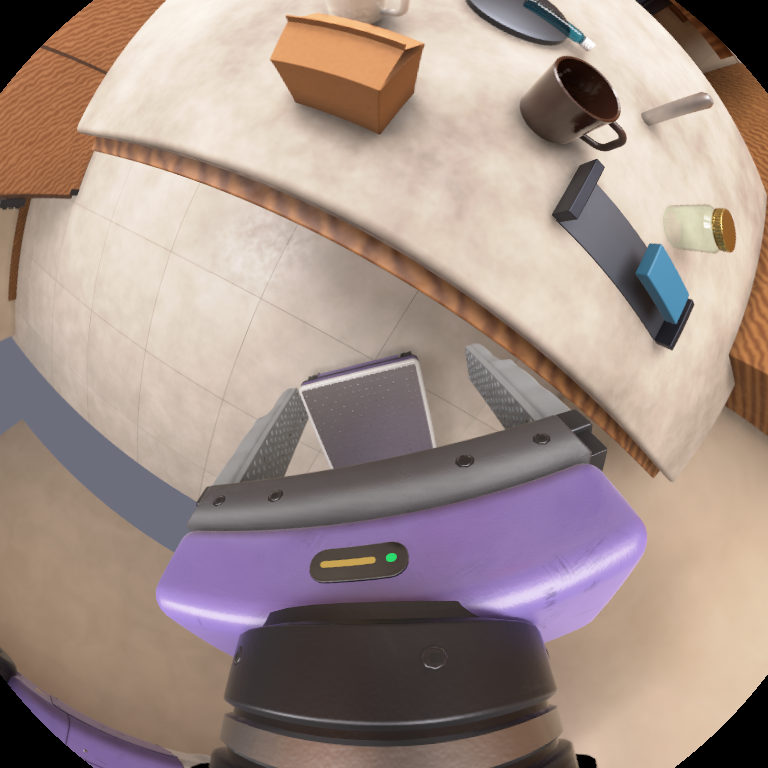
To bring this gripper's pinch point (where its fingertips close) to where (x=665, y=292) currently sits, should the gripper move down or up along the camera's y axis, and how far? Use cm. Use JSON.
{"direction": "up", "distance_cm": 12.4}

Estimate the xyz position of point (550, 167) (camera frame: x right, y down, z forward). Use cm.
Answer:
(20.9, -27.2, 25.0)

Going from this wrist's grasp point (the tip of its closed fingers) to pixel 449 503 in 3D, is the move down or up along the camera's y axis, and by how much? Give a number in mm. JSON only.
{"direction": "down", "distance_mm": 26}

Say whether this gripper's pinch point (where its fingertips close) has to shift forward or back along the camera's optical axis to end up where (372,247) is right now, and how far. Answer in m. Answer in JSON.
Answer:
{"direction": "forward", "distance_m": 0.165}

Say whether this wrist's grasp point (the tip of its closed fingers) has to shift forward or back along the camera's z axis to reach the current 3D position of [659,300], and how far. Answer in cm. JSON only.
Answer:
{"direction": "forward", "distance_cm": 7.4}

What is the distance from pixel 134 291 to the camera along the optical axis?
1.138 metres

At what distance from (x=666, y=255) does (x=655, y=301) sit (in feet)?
0.231

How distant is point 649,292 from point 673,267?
58 millimetres

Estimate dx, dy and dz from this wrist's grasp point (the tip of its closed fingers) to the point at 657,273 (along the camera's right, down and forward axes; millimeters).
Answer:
(358, -144, 53)

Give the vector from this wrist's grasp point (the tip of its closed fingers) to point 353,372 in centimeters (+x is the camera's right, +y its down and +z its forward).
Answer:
(-12.3, -4.6, 98.5)

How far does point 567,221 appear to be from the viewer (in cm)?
27.5

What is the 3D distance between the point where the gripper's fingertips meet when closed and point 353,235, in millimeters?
254

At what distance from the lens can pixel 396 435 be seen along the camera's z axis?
4.129 ft

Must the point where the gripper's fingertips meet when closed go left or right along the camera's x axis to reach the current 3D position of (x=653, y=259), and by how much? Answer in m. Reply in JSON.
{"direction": "right", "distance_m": 0.349}

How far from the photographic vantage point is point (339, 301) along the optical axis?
1.217 m

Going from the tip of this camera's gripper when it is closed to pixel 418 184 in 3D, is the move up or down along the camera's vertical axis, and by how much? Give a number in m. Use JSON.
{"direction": "up", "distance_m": 0.222}

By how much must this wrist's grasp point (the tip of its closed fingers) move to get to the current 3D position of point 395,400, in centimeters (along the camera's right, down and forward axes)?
(4.8, 6.8, 100.7)

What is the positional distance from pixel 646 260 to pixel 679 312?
0.104m

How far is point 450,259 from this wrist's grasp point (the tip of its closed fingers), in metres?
0.198

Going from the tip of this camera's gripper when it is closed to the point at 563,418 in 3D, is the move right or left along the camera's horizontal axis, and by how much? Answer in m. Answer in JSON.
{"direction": "right", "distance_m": 0.059}
